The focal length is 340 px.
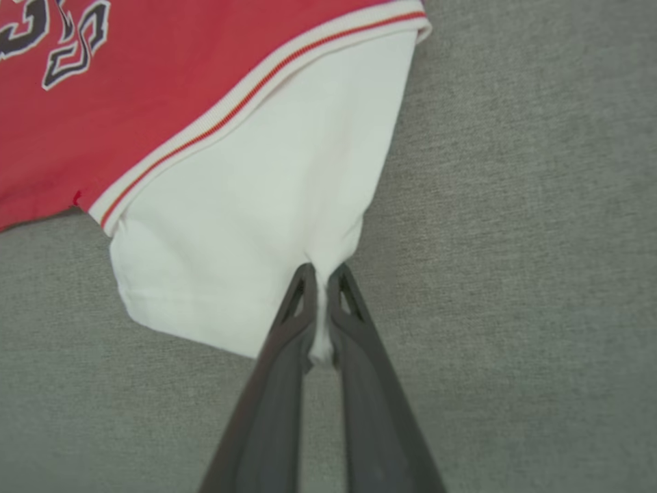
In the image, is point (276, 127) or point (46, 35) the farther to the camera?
point (46, 35)

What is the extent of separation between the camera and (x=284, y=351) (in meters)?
0.071

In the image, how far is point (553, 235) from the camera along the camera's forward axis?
129 millimetres

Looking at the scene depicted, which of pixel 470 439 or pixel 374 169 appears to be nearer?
pixel 374 169

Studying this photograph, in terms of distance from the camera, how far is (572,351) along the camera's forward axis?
12.6cm

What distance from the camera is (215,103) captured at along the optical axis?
0.454 feet

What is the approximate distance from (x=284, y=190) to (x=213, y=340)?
6.5cm

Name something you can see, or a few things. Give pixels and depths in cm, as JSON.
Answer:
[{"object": "white sleeve fabric", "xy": [254, 212], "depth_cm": 12.7}]

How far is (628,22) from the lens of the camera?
5.09 inches

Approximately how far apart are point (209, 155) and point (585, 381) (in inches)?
6.52

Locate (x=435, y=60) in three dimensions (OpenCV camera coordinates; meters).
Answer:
(0.044, -0.077, 0.141)

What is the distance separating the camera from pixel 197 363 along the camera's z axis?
15.4 cm

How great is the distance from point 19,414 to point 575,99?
0.311m

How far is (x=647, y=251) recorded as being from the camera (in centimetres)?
12.3

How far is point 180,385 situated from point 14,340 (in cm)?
10.8

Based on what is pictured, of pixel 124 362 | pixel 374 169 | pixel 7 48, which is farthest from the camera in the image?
pixel 7 48

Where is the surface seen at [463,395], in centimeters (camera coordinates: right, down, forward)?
(5.2, 5.7, 13.3)

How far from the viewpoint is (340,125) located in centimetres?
12.1
